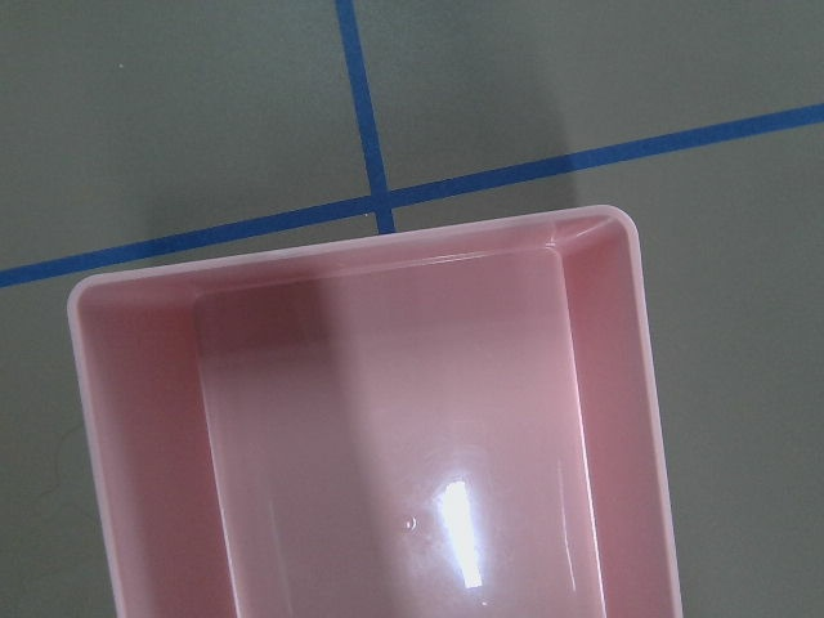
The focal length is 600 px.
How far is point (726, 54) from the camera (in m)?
0.337
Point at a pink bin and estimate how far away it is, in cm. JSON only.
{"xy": [402, 425], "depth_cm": 35.4}
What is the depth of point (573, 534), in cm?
35.4
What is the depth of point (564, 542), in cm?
35.4
